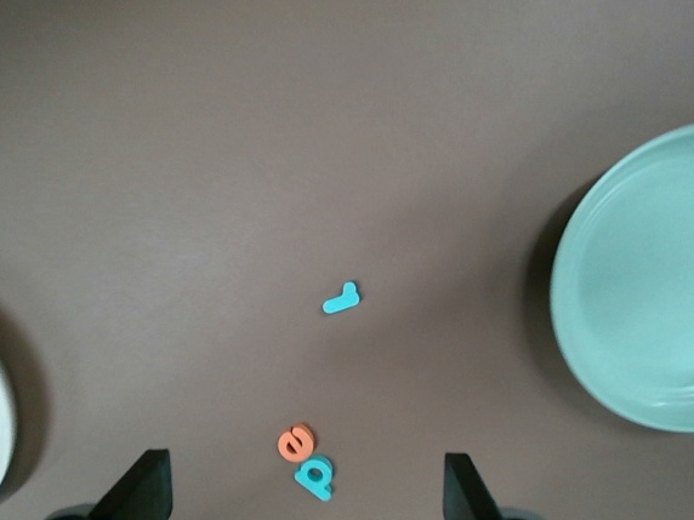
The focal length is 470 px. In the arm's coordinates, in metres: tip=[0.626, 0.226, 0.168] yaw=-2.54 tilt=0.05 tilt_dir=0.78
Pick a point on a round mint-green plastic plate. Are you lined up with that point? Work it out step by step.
Round mint-green plastic plate: at (640, 269)
Spot straight below the gripper: (337, 346)
Offset right in the image ≈ 0.206 m
Offset up in the image ≈ 0.053 m
Image right, in the arm's axes = (cos(yaw), sin(yaw)) = (cos(-2.54), sin(-2.54)) = (-0.824, -0.566)
Image up, in the arm's axes = (-sin(yaw), cos(yaw)) = (0.566, -0.824)
Move = offset right × image right + offset up × image up = 0.206 × (-0.824, -0.566) + 0.053 × (0.566, -0.824) = (-0.140, -0.160) m
Goal = tip + move = (0.626, 0.226) + (-0.140, -0.160) = (0.486, 0.066) m
Distance to move = √((-0.140)² + (-0.160)²) = 0.213 m
Lined up (within 0.02 m)? 0.213 ≥ 0.02, so no
